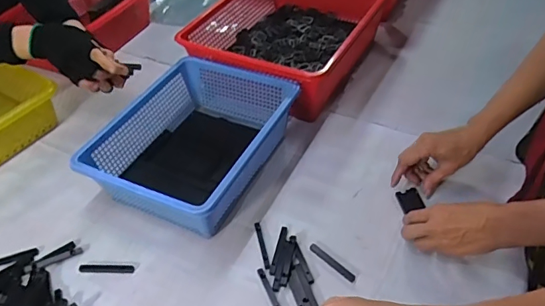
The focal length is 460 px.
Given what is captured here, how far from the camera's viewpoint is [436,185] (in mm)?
691

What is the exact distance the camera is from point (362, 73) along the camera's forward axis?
958 mm

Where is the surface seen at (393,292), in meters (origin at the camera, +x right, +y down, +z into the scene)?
(0.158, 0.182, 0.602)

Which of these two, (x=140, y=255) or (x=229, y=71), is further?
(x=229, y=71)

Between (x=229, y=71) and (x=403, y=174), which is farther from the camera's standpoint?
(x=229, y=71)

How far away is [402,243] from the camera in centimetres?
64.2

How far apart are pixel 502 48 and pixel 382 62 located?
41.4cm

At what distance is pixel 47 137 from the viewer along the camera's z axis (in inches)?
35.21

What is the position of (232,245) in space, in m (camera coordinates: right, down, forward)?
(-0.058, 0.133, 0.670)

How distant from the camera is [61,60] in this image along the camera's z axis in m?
0.767

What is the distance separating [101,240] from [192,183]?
0.158 meters

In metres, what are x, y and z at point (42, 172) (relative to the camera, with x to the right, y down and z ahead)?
(-0.402, 0.034, 0.819)

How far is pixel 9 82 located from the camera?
1.017 meters

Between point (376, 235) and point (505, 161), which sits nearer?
point (376, 235)

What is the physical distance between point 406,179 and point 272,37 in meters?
0.440

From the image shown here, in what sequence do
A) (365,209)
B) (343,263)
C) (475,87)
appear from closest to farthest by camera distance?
1. (343,263)
2. (365,209)
3. (475,87)

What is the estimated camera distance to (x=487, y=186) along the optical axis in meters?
0.736

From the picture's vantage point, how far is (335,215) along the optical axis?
0.696m

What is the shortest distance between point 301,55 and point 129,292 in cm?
55.2

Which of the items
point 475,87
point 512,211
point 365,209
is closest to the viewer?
point 512,211

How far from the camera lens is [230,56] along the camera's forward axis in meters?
0.800

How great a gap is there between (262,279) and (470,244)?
0.269 metres

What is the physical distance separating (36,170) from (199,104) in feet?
1.020
